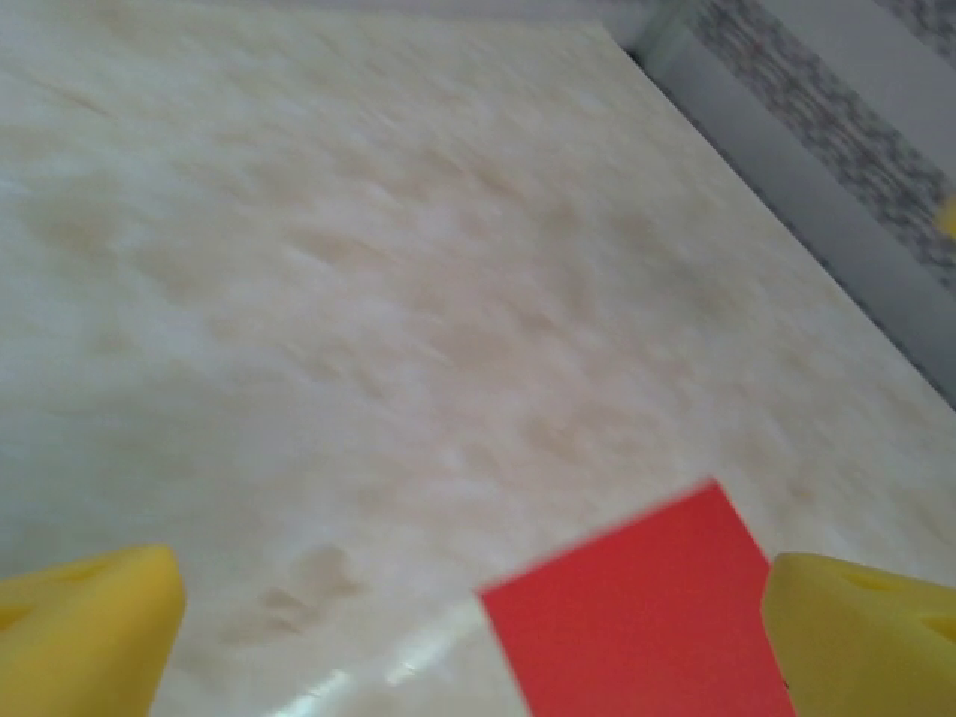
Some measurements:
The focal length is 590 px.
Is the red paper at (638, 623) inside 0.4 metres of the manipulator's finger tips? Answer yes or no. Yes.
